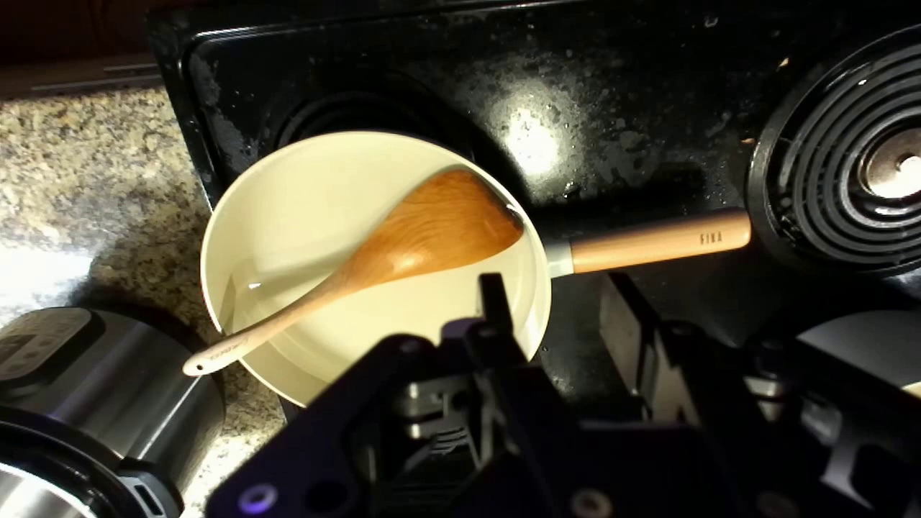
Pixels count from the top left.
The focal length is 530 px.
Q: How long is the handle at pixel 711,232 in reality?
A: 14.0 cm
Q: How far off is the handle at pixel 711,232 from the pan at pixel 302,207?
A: 33.2 cm
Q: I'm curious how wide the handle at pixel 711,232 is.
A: 3.0 cm
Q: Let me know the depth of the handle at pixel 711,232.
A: 41.4 cm
